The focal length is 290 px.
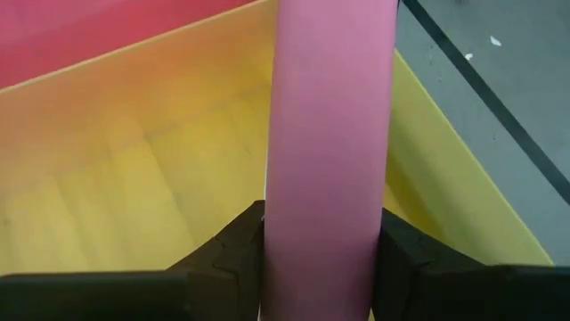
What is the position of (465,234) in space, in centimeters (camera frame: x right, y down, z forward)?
(9.4, 3.7, 14.6)

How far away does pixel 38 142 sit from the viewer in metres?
0.157

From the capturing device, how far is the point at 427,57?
1264mm

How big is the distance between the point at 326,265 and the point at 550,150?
5.091ft

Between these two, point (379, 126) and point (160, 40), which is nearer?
point (379, 126)

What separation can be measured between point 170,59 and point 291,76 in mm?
105

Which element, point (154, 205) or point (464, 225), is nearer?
point (464, 225)

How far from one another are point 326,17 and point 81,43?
216 millimetres

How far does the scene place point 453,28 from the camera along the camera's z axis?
1326 millimetres

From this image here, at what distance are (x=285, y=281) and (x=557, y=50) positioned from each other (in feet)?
6.151

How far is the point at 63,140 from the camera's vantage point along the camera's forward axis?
0.164 meters

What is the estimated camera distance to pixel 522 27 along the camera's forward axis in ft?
4.454

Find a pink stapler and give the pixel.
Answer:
[329,152]

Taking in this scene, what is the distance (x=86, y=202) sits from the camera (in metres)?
0.172

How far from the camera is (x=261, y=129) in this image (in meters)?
0.193

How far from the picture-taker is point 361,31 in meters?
0.068

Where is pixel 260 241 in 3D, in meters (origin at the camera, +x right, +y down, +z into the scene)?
(-0.006, 0.022, 0.080)

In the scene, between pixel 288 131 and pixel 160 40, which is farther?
pixel 160 40
